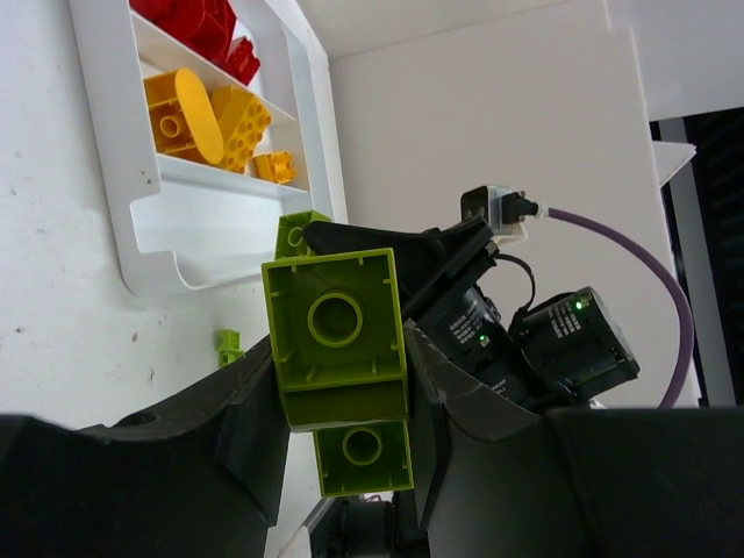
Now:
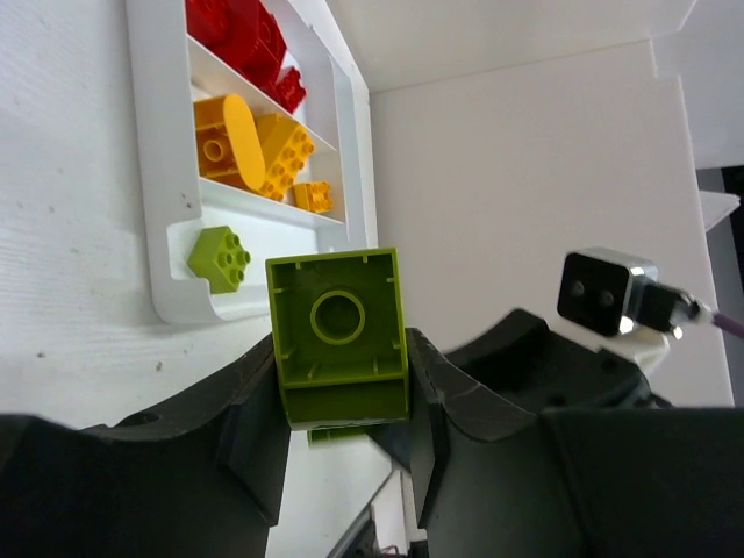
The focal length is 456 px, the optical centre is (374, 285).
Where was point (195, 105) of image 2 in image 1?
[146, 82]
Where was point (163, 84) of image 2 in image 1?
[111, 62]
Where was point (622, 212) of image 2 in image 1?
[581, 166]
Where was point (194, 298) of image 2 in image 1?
[163, 270]
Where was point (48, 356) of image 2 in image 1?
[25, 331]
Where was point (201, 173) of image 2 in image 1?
[159, 150]
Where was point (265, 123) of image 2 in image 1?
[220, 97]
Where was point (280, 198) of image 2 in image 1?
[242, 170]
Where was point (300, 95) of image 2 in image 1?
[254, 66]
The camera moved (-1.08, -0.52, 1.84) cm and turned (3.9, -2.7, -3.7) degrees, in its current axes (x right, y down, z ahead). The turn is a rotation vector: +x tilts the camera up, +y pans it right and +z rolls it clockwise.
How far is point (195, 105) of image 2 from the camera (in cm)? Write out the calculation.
In image 1: (146, 82)
Lens distortion: small
With the camera's turn undone = (146, 82) rotated by (-3.9, 2.7, 3.7) degrees = (190, 109)
Disparity in x = 190 - 195 = -5 px, too small to triangulate
Depth ≈ 28.9 cm
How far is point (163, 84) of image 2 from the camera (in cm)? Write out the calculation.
In image 1: (111, 62)
Lens distortion: small
With the camera's turn undone = (111, 62) rotated by (-3.9, 2.7, 3.7) degrees = (159, 89)
Disparity in y = 89 - 84 = 5 px, too small to triangulate
Depth ≈ 24.3 cm
